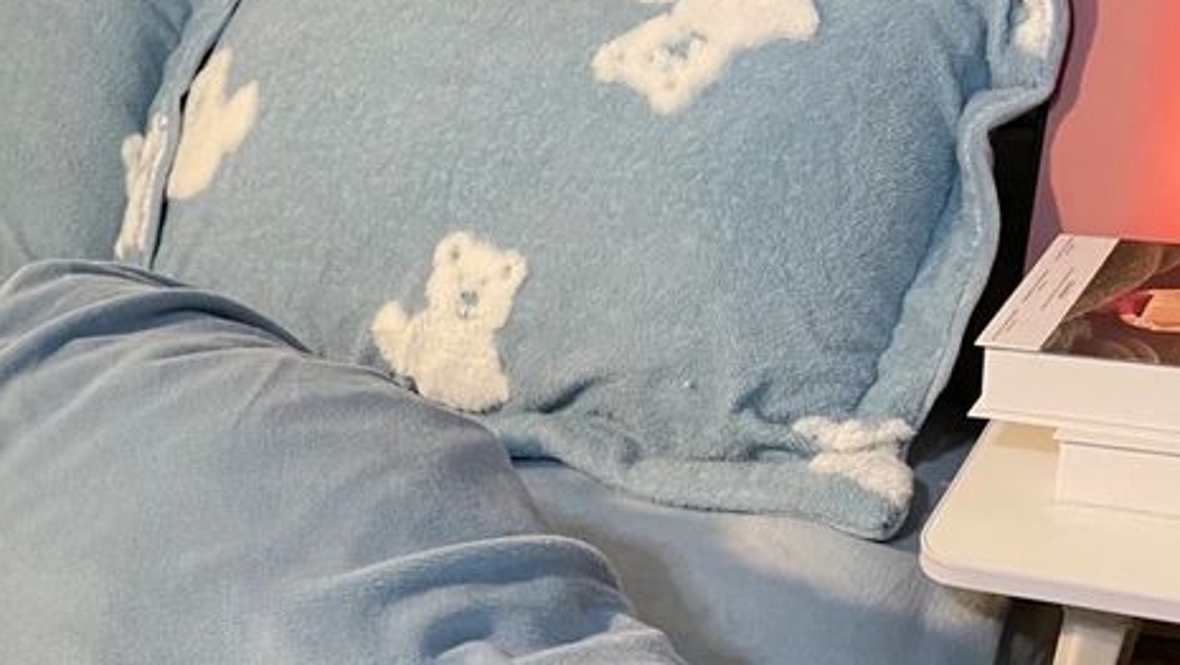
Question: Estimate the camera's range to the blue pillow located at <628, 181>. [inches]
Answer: roughly 78.9 in

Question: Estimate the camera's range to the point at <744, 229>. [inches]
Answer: roughly 77.6 in

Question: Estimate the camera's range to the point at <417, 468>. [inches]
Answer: roughly 66.7 in

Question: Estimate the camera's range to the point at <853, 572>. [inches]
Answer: roughly 75.2 in

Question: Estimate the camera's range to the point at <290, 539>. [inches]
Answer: roughly 64.6 in

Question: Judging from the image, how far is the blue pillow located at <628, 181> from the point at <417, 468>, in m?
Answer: roughly 0.438 m

